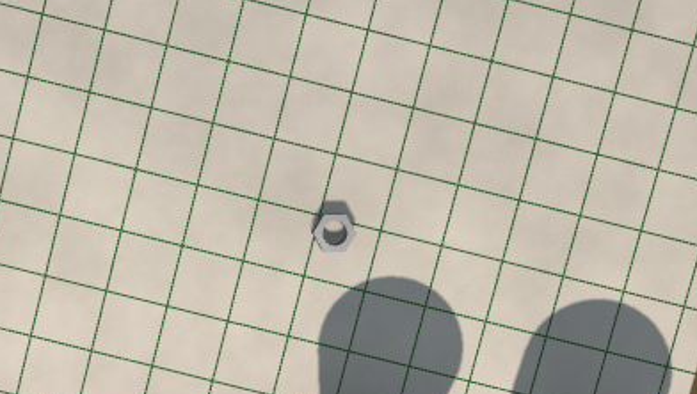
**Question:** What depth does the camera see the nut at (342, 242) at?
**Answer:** 0.428m

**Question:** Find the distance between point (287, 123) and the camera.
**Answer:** 0.429m

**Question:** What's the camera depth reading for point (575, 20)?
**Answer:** 0.453m

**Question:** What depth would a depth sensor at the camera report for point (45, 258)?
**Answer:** 0.409m

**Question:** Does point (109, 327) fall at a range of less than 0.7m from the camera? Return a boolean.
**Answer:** True

